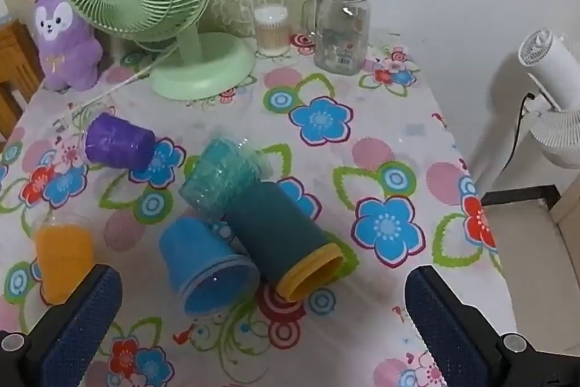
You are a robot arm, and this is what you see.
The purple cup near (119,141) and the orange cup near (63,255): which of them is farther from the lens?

The purple cup.

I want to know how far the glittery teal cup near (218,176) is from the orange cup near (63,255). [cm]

Around 17.5 centimetres, point to point.

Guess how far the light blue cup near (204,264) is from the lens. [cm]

26.4 centimetres or so.

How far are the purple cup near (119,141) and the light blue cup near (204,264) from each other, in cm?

About 20.5 centimetres.

